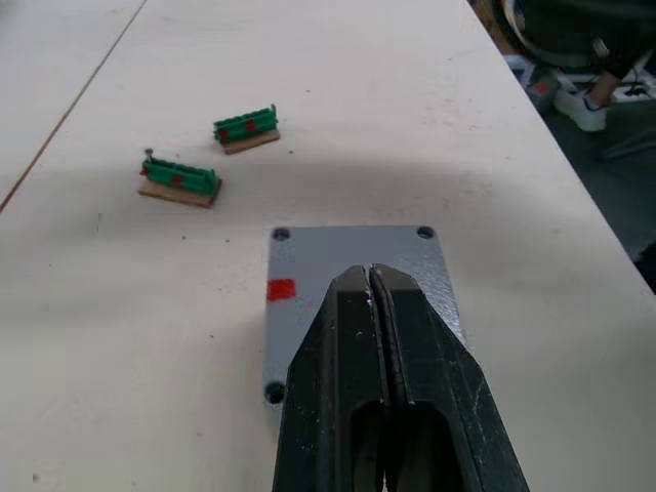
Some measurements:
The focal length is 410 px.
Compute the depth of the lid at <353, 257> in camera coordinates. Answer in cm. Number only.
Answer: 16.4
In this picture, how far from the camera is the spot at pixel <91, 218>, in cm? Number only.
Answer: 24.4
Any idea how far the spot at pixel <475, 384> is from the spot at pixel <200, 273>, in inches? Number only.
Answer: 7.3
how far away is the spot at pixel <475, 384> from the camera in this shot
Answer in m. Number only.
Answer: 0.061
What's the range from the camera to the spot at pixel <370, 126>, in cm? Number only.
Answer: 32.4
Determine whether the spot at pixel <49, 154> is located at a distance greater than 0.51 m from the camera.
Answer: no
